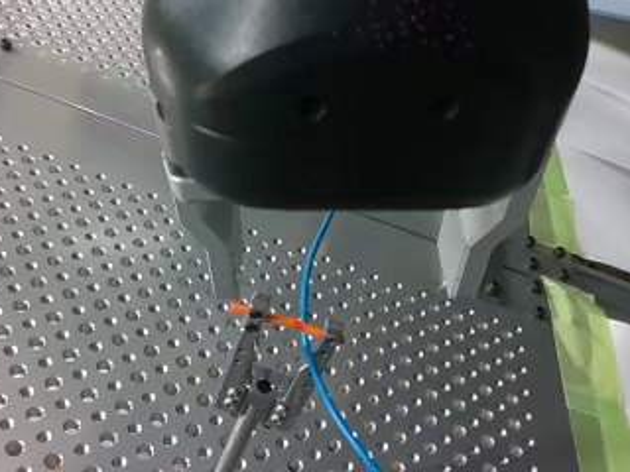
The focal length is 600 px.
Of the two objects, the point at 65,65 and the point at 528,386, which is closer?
the point at 528,386

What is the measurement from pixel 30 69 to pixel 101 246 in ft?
0.692

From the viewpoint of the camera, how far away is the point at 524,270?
0.528 m

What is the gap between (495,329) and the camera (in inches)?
18.16

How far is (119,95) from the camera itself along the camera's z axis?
52.4cm

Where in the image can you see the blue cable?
(306, 286)

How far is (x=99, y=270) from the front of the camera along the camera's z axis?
385 millimetres

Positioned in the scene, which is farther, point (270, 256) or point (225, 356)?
point (270, 256)

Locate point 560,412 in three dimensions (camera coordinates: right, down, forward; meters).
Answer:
(0.172, 0.124, 0.423)

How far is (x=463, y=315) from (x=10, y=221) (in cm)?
33.1

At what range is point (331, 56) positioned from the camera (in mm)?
72

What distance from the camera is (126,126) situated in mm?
497

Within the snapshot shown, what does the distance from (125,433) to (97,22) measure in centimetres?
44.0

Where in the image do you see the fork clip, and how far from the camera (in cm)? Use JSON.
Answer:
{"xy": [245, 354], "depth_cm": 20.4}

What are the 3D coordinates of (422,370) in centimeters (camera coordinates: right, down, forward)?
(7.4, 9.3, 41.0)

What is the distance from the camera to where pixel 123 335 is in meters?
0.357

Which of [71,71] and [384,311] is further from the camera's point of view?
[71,71]

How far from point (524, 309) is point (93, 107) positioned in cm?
39.3

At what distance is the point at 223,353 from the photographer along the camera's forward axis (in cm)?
36.9
